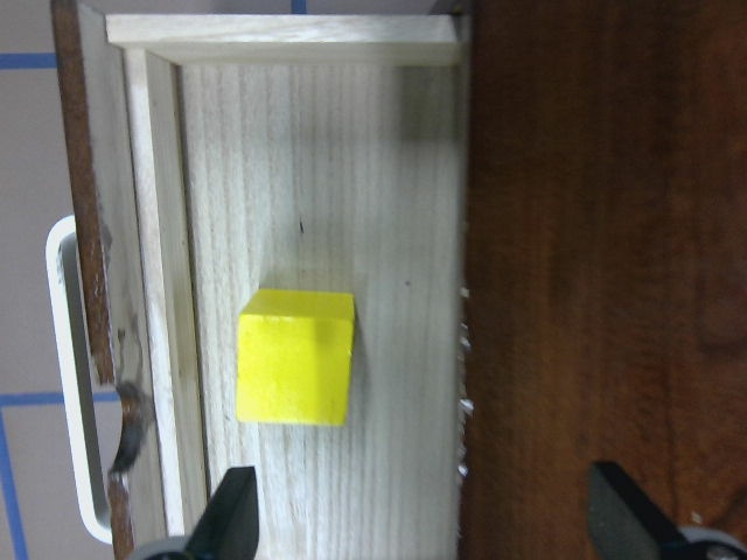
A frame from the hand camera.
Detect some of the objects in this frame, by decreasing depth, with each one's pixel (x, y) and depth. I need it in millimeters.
- wooden drawer: [215, 160]; 264 mm
- yellow cube: [294, 352]; 236 mm
- dark brown wooden cabinet: [606, 244]; 196 mm

